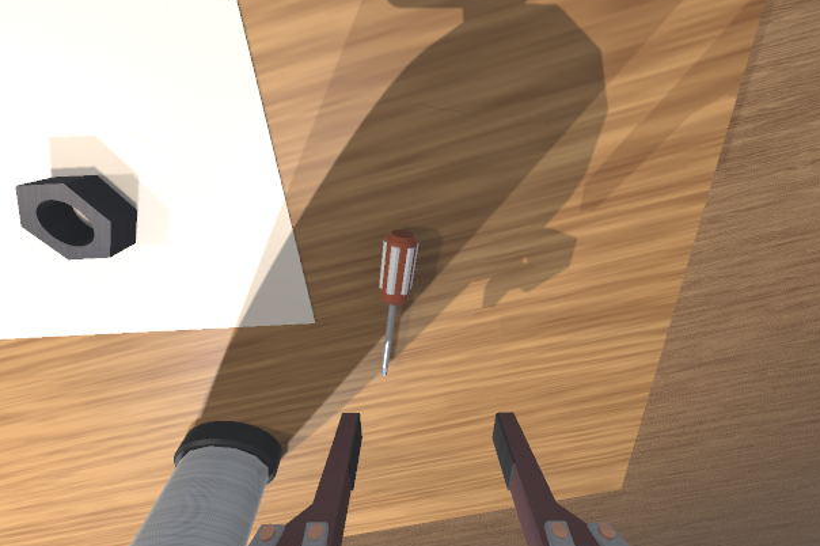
From the wrist cam's viewpoint, getting the tool on the nut at pixel (67, 224) means going up.
I can touch the screwdriver at pixel (395, 279) with my fingertips by moving 17mm left, 51mm up and 66mm forward.
The distance from the fingertips to point (694, 65) is 221mm.
In the wrist camera frame, the gripper points at point (348, 21) by going up.
Aligning the TCP with the nut at pixel (67, 224) requires a shift to the left.
To line up with point (348, 21), the gripper must shift left.
